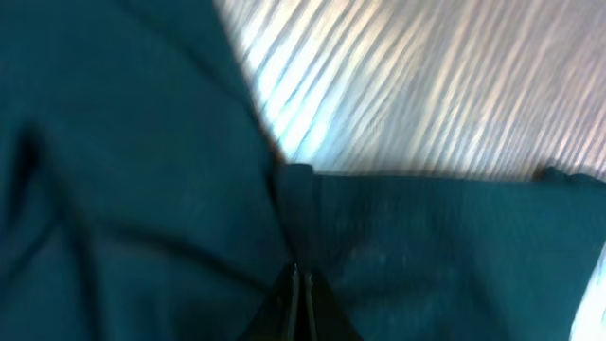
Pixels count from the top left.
<question>What's the depth to pixel (414, 108) (inches)? Answer in a sentence.</question>
<answer>The depth is 4.9 inches.</answer>
<question>Give me the range from the camera to pixel (159, 224). (Unit: inches) Tell me briefly.</question>
<answer>5.0 inches or so.</answer>
<question>Is pixel (364, 110) out past 2.1 inches from the camera? (yes/no)</question>
<answer>Yes</answer>
<question>How far would I have to move to get from pixel (577, 165) to pixel (104, 132) in a straight line (inches)? Tell me briefly.</question>
<answer>7.6 inches or so.</answer>
<question>Depth reading at pixel (577, 165) (inches)? Tell me briefly.</question>
<answer>Estimated at 4.7 inches.</answer>
<question>what depth is pixel (90, 160) at
(Unit: inches) Answer in a sentence.</question>
<answer>It's roughly 5.1 inches from the lens.</answer>
<question>Compute the depth of pixel (104, 132) in camera coordinates. (Unit: inches) Tell me briefly.</question>
<answer>Maybe 5.1 inches.</answer>
